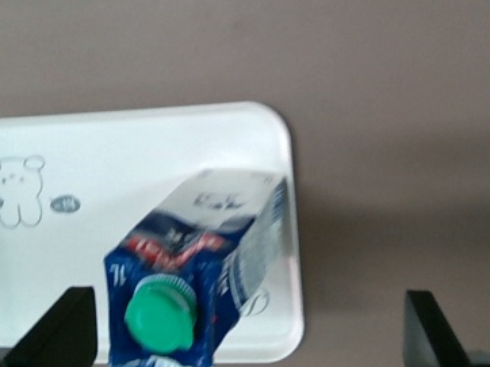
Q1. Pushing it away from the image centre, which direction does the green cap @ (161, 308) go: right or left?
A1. left

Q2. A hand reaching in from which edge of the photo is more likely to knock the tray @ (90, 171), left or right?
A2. left

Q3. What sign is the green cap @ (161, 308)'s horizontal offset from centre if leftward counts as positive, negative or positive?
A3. positive

